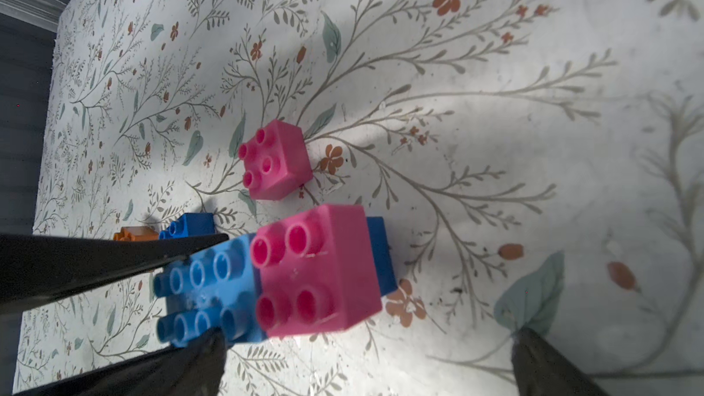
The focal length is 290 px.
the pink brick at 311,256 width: 1.4 in
